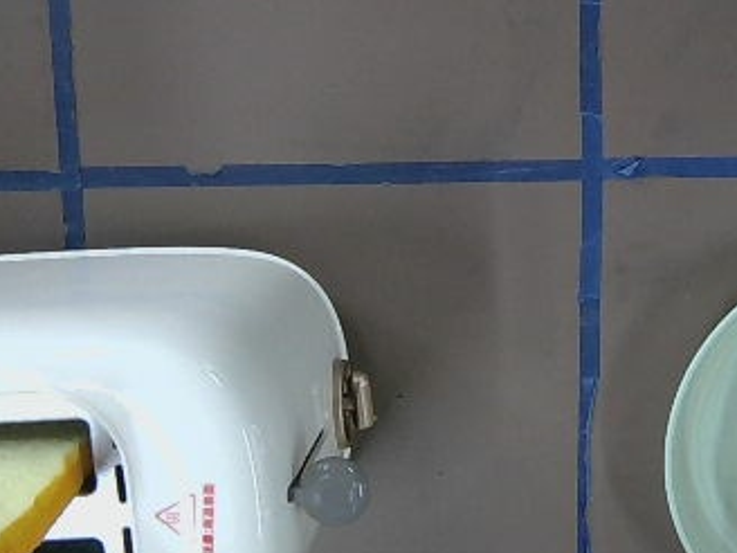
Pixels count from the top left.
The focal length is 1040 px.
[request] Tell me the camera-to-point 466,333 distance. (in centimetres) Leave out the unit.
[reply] 50.2
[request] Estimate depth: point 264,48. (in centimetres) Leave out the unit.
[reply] 48.7
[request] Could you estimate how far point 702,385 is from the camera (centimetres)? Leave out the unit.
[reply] 48.3
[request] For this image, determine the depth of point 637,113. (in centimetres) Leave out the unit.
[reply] 47.3
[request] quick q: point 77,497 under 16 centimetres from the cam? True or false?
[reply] false
